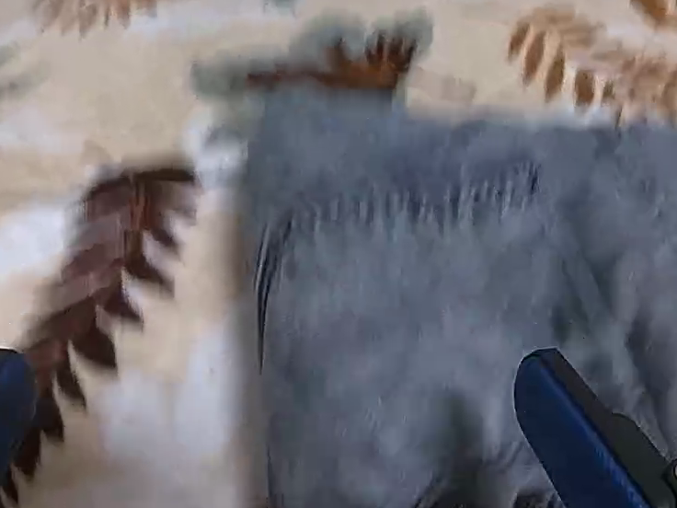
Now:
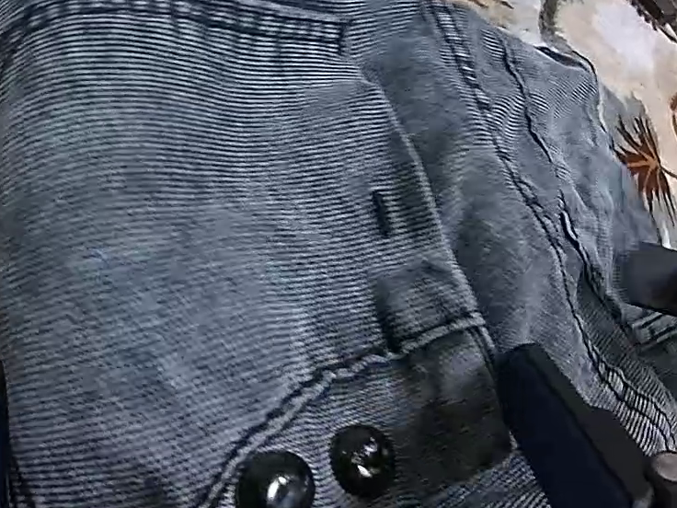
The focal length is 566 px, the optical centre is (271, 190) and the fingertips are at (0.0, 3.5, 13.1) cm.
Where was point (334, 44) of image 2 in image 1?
[522, 200]
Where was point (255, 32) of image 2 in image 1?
[455, 207]
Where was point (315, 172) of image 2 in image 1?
[505, 302]
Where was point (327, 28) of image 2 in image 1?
[515, 188]
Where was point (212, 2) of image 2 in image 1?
[417, 194]
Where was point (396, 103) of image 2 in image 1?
[579, 232]
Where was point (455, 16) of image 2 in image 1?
[640, 137]
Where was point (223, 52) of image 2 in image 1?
[431, 228]
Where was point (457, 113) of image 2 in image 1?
[633, 229]
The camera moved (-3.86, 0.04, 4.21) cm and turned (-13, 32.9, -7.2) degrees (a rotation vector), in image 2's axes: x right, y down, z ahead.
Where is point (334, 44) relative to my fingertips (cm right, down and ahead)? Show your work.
Match in image 1: (522, 200)
Lens distortion: too large to triangulate
Estimated depth ≈ 14.0 cm
Right of the camera = (x − centre x) × depth / focal length = (334 − 271) × 14.0 / 566 = 1.6 cm
Down from the camera = (y − centre y) × depth / focal length = (44 − 190) × 14.0 / 566 = -3.6 cm
Offset = (right, down, depth) − fingertips = (1.6, -3.6, 14.0) − (0.0, 3.5, 13.1) = (1.6, -7.1, 0.9) cm
Between the fingers? no
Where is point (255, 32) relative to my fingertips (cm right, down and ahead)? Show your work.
Match in image 1: (455, 207)
Lens distortion: small
With the camera's turn undone = (455, 207) rotated by (13, -32.9, 7.2) degrees = (125, 77)
Shift in x = 125 − 255 = -130 px
Pixels from centre = 125 − 271 = -146 px
Depth = (focal length × move right − pixels from centre × move ahead) / shift = (566 × (-3.86) − (-146) × 4.21) / (-130) = (-2184.76 − (-614.66)) / (-130) = -1570.1 / (-130) = 12.1 cm
Right of the camera ≈ -0.3 cm
Down from the camera ≈ -3.5 cm
Offset = (right, down, depth) − fingertips = (-0.3, -3.5, 12.1) − (0.0, 3.5, 13.1) = (-0.3, -7.0, -1.0) cm
Between the fingers? no
